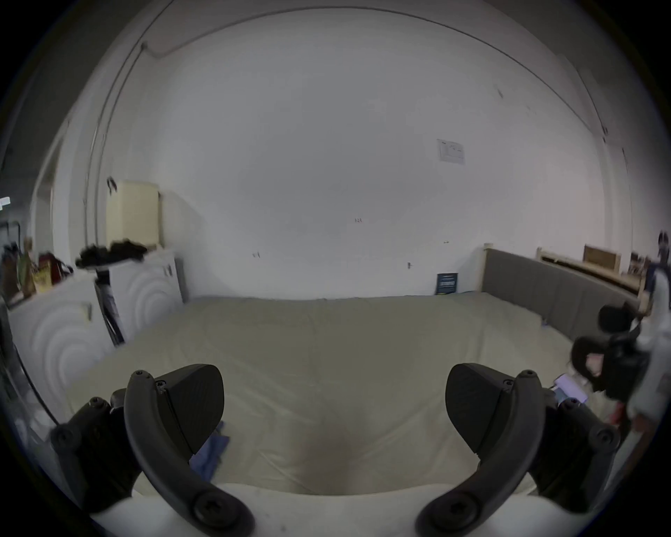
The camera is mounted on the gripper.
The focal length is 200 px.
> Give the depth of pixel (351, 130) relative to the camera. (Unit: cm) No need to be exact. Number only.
104
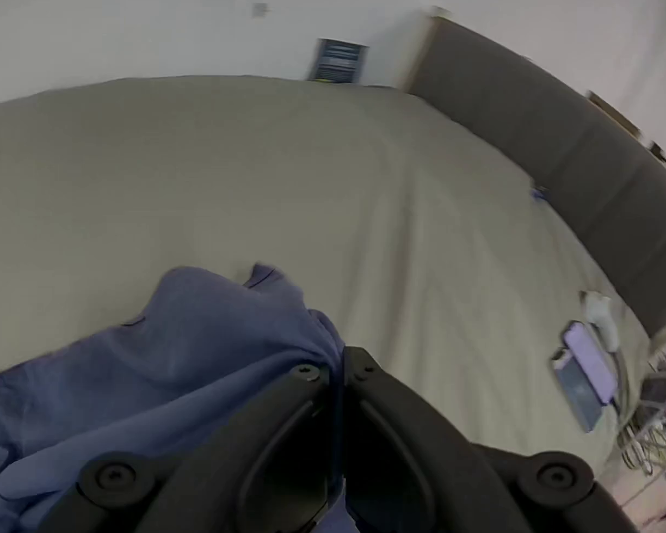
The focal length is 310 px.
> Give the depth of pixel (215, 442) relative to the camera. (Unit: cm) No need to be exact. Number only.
6
